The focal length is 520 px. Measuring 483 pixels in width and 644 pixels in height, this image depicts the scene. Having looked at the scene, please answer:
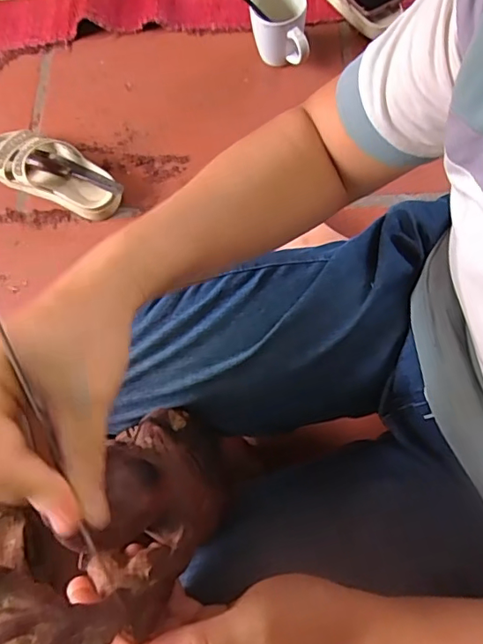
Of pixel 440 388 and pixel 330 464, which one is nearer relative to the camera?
pixel 440 388

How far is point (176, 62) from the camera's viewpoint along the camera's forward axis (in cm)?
82.5

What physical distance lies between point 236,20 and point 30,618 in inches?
34.17

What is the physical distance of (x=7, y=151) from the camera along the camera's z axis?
755 mm

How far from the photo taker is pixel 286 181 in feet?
1.090

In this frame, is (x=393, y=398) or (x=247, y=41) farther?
(x=247, y=41)

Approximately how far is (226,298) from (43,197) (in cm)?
51.4

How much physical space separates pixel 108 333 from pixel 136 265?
0.039 meters

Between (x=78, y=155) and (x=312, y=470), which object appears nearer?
(x=312, y=470)

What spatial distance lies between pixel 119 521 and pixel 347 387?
228mm

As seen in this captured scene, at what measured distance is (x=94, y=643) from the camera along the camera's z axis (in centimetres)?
25.2

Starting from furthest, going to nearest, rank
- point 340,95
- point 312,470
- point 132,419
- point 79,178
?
point 79,178, point 312,470, point 132,419, point 340,95

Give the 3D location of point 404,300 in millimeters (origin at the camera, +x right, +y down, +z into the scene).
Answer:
(137, -19, 425)

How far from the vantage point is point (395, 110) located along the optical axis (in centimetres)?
28.8

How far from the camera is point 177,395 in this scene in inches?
14.92

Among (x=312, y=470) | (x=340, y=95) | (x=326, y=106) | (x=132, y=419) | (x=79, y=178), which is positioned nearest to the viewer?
(x=340, y=95)

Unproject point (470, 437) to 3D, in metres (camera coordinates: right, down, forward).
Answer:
(0.165, 0.081, 0.377)

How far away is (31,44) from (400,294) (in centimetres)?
80.5

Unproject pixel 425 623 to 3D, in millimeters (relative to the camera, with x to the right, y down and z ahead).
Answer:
(100, 160, 295)

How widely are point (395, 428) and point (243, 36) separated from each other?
703 millimetres

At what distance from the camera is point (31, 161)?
2.490 feet

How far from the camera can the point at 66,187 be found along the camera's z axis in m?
0.743

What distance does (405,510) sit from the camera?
1.272 feet
